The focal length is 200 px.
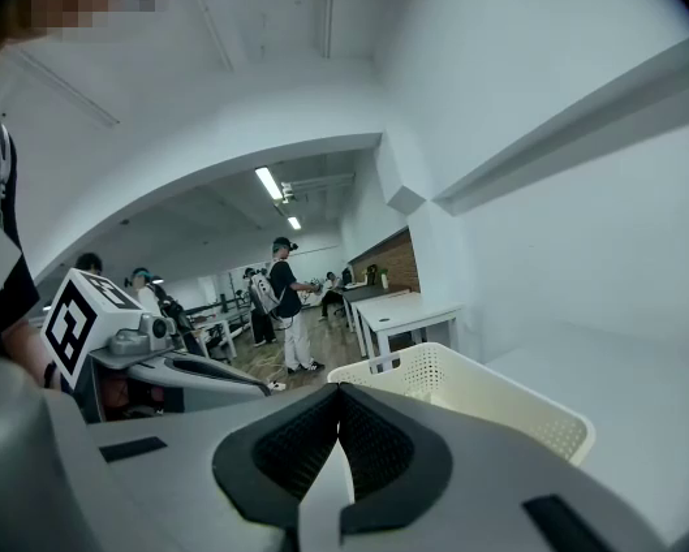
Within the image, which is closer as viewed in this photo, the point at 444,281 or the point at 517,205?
the point at 517,205

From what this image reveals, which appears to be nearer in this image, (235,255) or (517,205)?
(517,205)

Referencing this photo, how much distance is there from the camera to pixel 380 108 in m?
1.341

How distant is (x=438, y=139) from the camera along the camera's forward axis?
103.5 centimetres

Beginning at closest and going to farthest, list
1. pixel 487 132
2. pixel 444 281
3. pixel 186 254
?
pixel 487 132 → pixel 444 281 → pixel 186 254

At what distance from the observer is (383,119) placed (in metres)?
1.345

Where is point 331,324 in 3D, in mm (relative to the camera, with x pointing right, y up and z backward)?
(-268, -1008, -3975)

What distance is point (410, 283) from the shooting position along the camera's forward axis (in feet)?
7.753

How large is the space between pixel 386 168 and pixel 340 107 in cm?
62.0

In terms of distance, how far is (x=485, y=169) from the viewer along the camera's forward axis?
0.839m

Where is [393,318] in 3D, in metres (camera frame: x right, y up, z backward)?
(0.303, -0.258, -1.169)

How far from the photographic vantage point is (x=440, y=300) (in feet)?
4.488

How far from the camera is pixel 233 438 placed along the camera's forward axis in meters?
0.050

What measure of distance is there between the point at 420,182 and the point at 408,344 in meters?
1.692

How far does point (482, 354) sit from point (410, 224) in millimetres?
1188

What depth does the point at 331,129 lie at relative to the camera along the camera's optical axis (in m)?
1.300

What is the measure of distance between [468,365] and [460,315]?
94.3 cm
